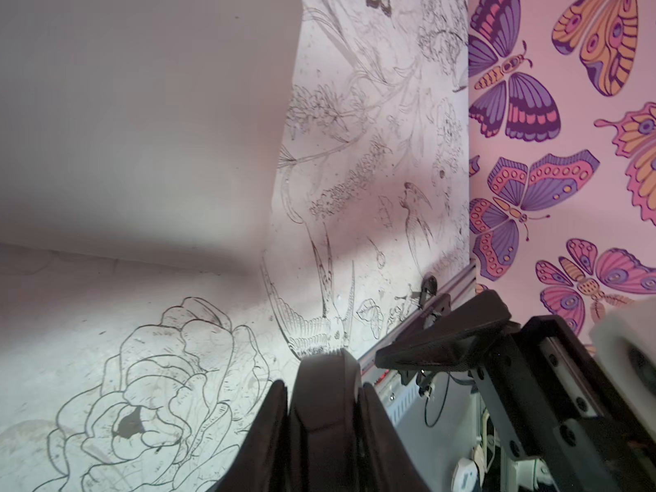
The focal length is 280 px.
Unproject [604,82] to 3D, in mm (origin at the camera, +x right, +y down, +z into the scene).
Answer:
(494, -274, 496)

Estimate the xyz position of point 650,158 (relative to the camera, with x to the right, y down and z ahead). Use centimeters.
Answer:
(55.2, -14.1, 47.9)

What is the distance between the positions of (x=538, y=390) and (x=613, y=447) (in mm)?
38

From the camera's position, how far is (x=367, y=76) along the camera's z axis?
1.007 ft

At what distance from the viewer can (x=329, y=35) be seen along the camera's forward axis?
0.256m

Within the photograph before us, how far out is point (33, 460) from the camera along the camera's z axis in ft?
0.411

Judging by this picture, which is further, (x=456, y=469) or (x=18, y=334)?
(x=456, y=469)

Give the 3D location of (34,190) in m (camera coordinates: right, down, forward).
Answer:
(-0.128, -0.023, 0.118)

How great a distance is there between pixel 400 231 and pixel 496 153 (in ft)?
1.334

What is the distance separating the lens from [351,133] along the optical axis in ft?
0.951

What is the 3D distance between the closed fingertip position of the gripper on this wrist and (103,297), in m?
0.124

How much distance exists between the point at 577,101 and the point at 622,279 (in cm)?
32.4

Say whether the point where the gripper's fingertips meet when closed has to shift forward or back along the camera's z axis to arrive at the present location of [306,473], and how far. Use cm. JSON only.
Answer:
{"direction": "back", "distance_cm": 2.5}

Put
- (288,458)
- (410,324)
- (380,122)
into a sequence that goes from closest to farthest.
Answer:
(288,458) → (380,122) → (410,324)

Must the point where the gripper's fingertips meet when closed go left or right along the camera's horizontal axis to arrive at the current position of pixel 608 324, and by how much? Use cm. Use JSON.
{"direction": "right", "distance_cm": 8.9}

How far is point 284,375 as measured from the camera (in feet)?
0.775

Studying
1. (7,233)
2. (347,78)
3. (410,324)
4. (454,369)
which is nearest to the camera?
(7,233)

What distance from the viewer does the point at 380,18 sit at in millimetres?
323

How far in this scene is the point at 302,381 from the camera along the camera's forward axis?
97 mm

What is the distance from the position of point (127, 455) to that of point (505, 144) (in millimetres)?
748

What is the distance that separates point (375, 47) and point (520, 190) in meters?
0.479

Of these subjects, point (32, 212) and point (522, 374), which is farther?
point (522, 374)

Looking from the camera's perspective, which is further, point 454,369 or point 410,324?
point 410,324

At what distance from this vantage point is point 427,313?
45.1cm

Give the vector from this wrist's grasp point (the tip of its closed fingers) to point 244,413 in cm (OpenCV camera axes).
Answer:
(-6.1, 6.9, 11.3)

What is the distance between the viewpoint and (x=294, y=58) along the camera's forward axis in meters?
0.223

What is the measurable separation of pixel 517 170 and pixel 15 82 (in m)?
0.738
